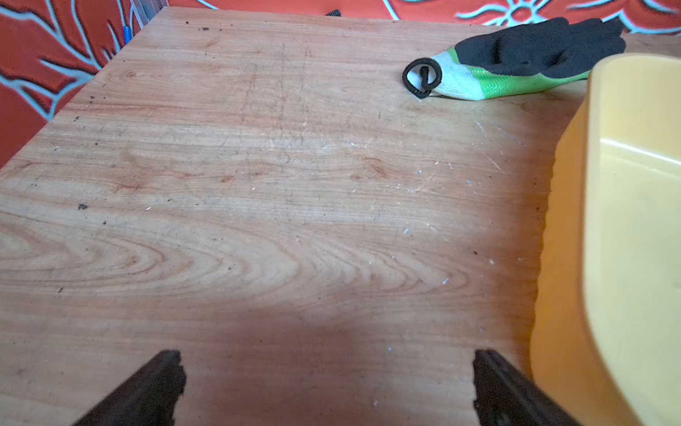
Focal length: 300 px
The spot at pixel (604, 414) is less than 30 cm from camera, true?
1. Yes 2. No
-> 1. Yes
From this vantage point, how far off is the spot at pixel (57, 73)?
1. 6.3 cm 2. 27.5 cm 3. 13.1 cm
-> 2. 27.5 cm
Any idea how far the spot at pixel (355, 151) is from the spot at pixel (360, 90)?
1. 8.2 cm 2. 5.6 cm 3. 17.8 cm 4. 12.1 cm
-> 1. 8.2 cm
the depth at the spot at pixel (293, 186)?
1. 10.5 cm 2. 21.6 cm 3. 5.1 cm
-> 2. 21.6 cm
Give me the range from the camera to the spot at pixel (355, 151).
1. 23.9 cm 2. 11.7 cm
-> 1. 23.9 cm
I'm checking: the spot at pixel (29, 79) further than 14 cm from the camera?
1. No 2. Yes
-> 2. Yes
